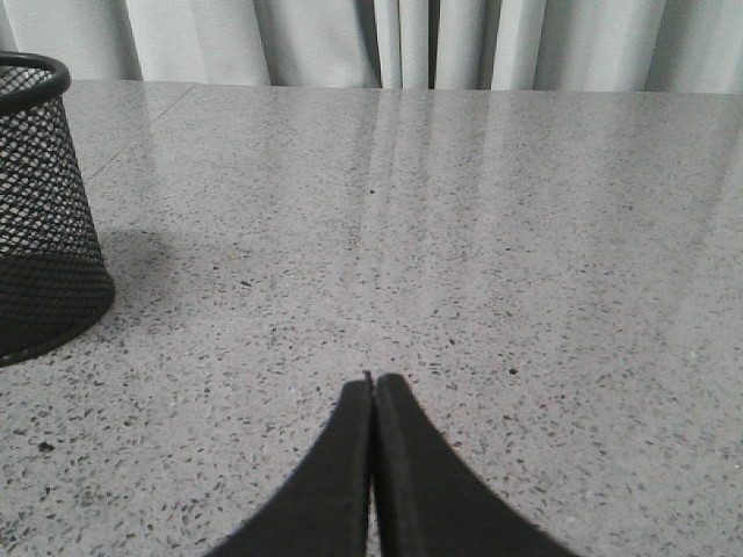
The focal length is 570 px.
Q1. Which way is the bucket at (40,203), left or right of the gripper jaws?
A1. left

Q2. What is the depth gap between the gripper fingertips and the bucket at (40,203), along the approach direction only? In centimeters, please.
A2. 10.6 cm

